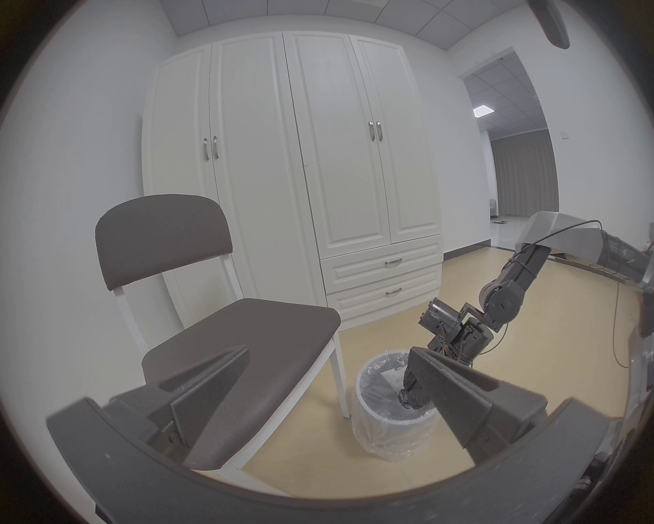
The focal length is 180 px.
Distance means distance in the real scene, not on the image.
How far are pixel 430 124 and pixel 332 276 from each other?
1.881 meters

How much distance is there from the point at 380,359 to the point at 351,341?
17.76 inches

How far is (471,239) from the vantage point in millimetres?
1803

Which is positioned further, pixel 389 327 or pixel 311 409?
pixel 389 327

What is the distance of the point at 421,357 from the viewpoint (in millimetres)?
77

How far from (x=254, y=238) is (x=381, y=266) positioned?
651 millimetres

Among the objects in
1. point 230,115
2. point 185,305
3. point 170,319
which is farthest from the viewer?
point 170,319

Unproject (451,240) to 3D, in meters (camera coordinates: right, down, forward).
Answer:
(1.413, -0.251, 1.717)

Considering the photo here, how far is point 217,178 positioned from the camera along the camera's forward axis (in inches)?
25.93

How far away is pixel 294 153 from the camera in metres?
0.711

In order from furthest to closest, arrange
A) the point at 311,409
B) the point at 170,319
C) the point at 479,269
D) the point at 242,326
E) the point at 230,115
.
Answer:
the point at 479,269
the point at 170,319
the point at 230,115
the point at 311,409
the point at 242,326

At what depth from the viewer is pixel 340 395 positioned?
450mm

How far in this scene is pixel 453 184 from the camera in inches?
61.87

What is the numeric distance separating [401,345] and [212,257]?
0.884 metres

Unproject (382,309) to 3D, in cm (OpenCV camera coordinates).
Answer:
(34.1, 27.8, 101.3)

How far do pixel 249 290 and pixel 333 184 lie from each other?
0.642 meters

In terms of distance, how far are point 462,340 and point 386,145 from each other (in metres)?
0.932

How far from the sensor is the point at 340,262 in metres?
0.870

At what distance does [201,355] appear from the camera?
27.7cm

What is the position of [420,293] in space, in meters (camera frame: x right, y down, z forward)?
(0.608, 0.198, 1.048)

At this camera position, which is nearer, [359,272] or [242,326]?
[242,326]

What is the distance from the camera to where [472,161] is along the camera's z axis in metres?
1.573

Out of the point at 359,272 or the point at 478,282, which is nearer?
the point at 359,272
